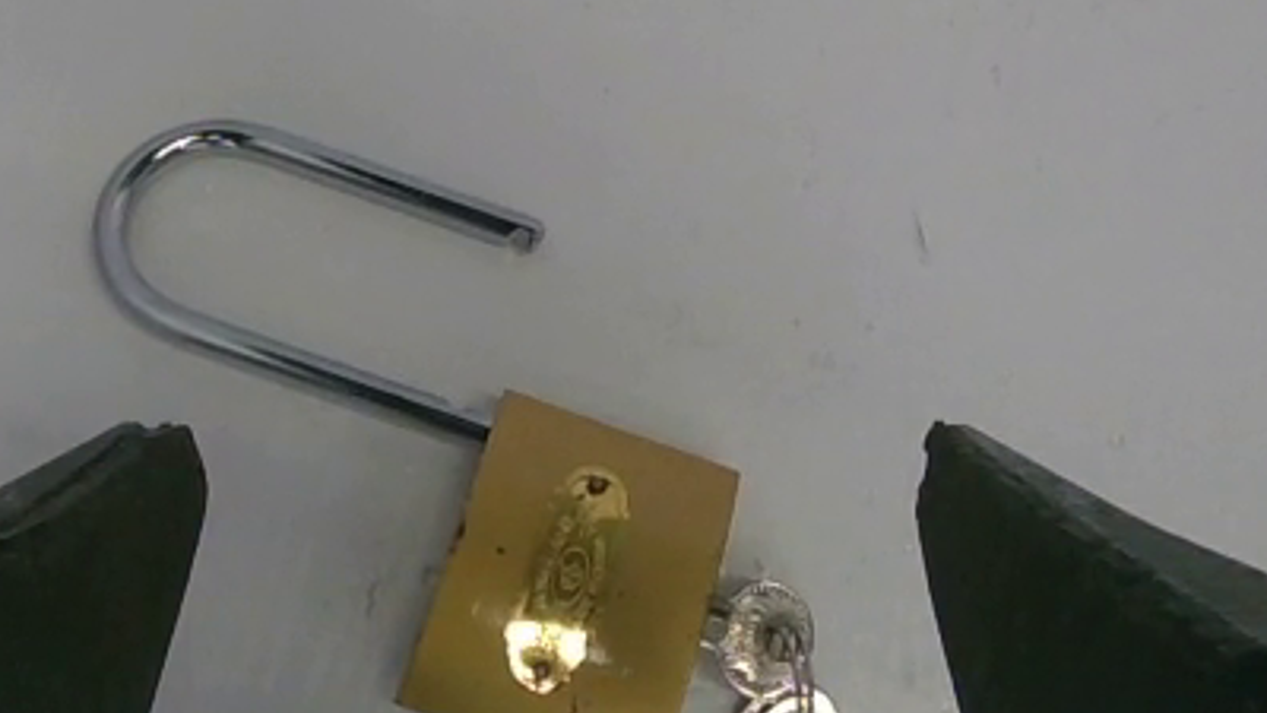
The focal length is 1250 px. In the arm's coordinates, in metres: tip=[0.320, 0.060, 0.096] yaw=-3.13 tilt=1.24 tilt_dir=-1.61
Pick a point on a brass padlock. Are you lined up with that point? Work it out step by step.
Brass padlock: at (581, 584)
Where the gripper would land if it went straight down: (499, 541)
Offset right in the picture ≈ 0.013 m
Offset up in the picture ≈ -0.006 m
Picture right, in the arm's axes = (cos(yaw), sin(yaw)) = (cos(-3.13), sin(-3.13)) = (-1.000, -0.012)
Picture up, in the arm's axes = (-sin(yaw), cos(yaw)) = (0.012, -1.000)
Move = offset right · picture right + offset up · picture up = 0.013 · (-1.000, -0.012) + (-0.006) · (0.012, -1.000) = (-0.013, 0.006) m
Target = tip + move = (0.320, 0.060) + (-0.013, 0.006) = (0.307, 0.066) m
Distance to move = √((-0.013)² + 0.006²) = 0.014 m
Lined up (within 0.02 m)? 0.014 < 0.02, so yes
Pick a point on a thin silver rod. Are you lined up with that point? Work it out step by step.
Thin silver rod: at (242, 141)
Where the gripper would land if it went straight down: (499, 541)
Offset right in the picture ≈ -0.050 m
Offset up in the picture ≈ 0.077 m
Picture right, in the arm's axes = (cos(yaw), sin(yaw)) = (cos(-3.13), sin(-3.13)) = (-1.000, -0.012)
Picture up, in the arm's axes = (-sin(yaw), cos(yaw)) = (0.012, -1.000)
Move = offset right · picture right + offset up · picture up = -0.050 · (-1.000, -0.012) + 0.077 · (0.012, -1.000) = (0.051, -0.076) m
Target = tip + move = (0.320, 0.060) + (0.051, -0.076) = (0.371, -0.016) m
Distance to move = √(0.051² + (-0.076)²) = 0.092 m
Lined up (within 0.02 m)? 0.092 ≥ 0.02, so no
